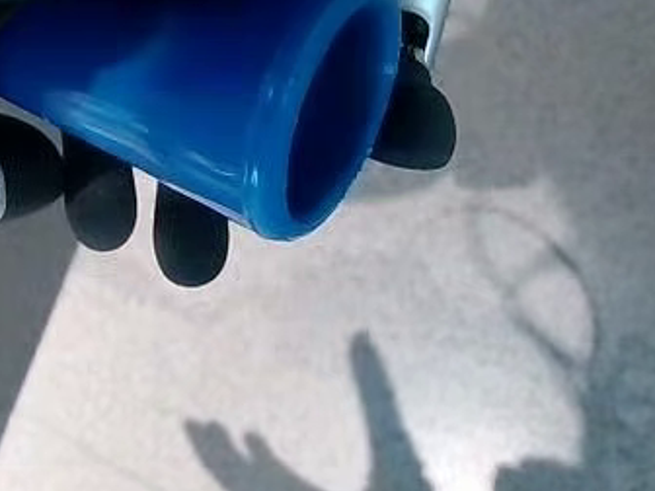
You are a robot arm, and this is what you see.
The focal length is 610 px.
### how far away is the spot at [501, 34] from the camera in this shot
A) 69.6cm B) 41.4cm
B)

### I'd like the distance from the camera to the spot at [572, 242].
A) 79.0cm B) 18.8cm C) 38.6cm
C)

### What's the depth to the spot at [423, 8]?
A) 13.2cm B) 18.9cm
A)

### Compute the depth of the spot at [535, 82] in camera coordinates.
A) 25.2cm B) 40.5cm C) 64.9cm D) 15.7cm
B)

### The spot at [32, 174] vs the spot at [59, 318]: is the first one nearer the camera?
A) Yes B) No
A)

